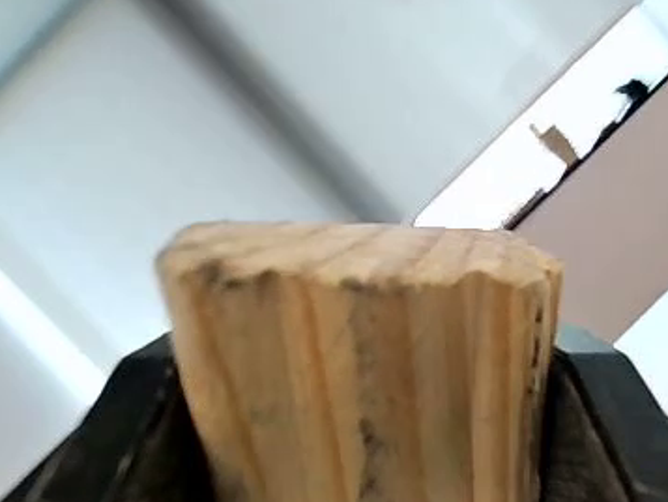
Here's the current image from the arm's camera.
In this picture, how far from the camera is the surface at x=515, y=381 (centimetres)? 6.3cm
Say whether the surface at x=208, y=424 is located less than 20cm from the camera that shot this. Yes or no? yes
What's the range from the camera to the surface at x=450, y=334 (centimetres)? 6.2cm
